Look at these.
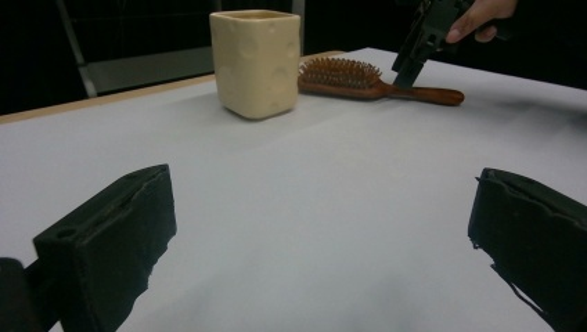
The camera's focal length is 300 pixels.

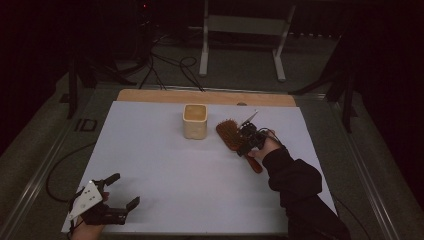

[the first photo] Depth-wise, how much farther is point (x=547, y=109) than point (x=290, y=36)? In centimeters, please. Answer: 8.6 centimeters
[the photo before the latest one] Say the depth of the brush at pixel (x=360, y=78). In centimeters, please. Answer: 41.8 centimeters
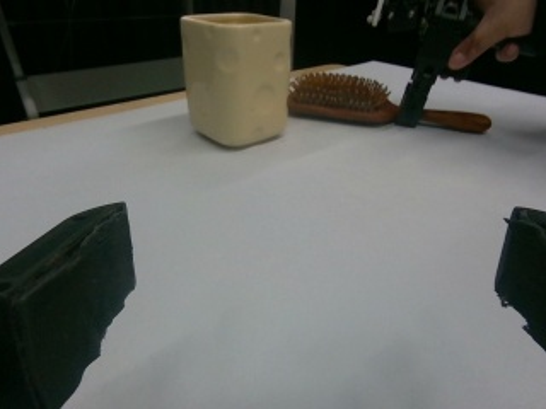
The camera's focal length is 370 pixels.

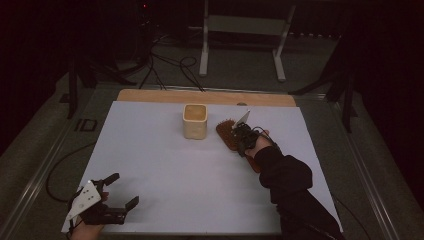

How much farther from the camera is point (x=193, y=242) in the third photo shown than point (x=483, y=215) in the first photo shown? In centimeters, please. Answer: 15.0 centimeters
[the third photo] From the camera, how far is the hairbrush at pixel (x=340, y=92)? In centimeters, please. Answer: 42.0 centimeters
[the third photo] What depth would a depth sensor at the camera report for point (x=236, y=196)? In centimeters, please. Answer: 28.2 centimeters
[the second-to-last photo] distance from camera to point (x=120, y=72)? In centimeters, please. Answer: 167.6 centimeters
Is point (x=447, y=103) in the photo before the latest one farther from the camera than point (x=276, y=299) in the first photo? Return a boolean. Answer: True
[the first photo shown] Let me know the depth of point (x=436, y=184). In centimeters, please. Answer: 25.4 centimeters
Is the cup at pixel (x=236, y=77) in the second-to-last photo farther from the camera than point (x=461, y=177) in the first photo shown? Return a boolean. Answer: True
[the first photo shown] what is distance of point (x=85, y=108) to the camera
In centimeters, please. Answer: 37.5 centimeters
